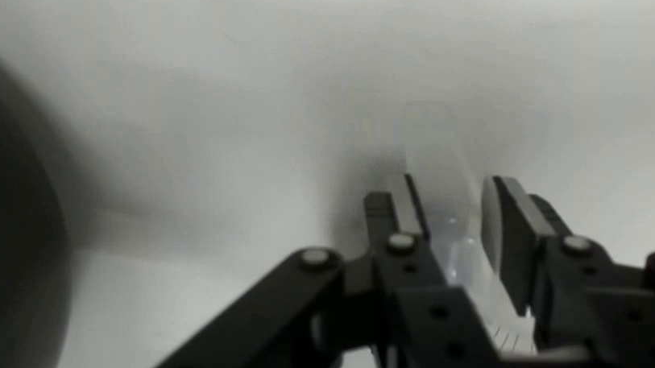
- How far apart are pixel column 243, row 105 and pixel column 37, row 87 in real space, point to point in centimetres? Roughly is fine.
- Roughly 8 cm in a straight line.
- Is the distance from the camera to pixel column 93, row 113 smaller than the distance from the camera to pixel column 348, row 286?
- No
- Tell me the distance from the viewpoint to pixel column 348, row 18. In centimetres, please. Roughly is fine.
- 22 cm or so.
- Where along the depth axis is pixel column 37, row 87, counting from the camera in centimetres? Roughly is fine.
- About 23 cm from the camera.
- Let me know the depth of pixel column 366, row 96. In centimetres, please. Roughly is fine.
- It's about 24 cm away.
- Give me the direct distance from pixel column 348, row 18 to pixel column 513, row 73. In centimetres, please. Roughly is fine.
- 7 cm
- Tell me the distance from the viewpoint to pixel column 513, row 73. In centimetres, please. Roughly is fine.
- 23 cm or so.
